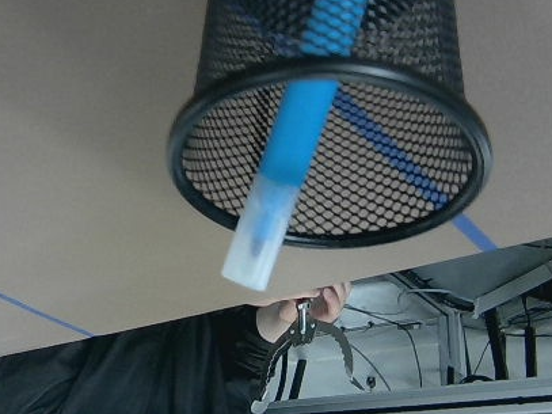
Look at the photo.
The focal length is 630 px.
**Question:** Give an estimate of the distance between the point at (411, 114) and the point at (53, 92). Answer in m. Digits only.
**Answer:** 0.199

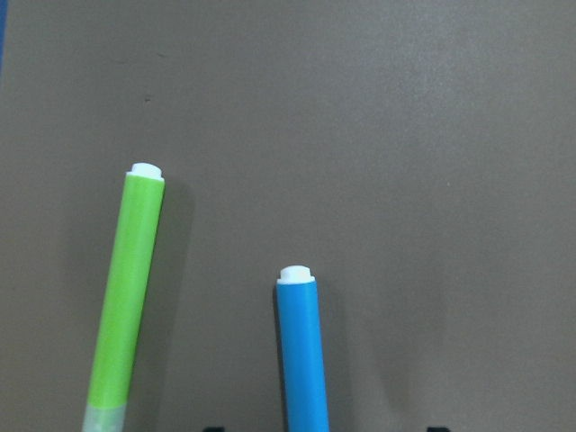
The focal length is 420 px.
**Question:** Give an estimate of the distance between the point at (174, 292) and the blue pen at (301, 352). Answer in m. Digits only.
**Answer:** 0.059

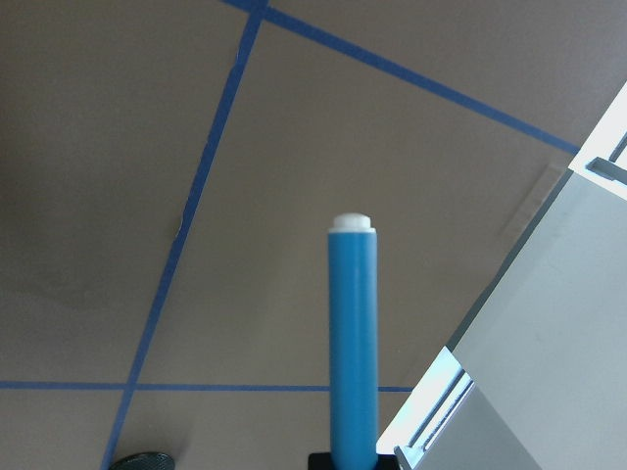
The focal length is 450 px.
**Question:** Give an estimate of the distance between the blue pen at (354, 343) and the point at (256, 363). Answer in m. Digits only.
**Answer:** 0.401

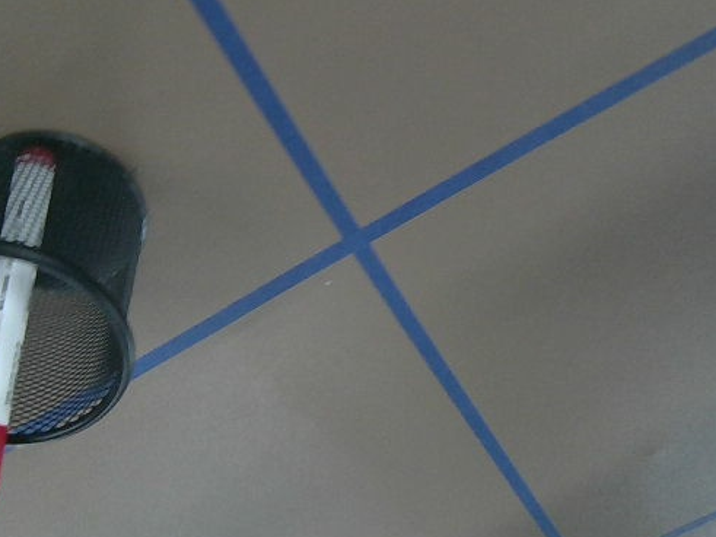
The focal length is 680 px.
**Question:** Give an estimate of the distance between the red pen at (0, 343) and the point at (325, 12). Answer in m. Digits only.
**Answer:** 0.181

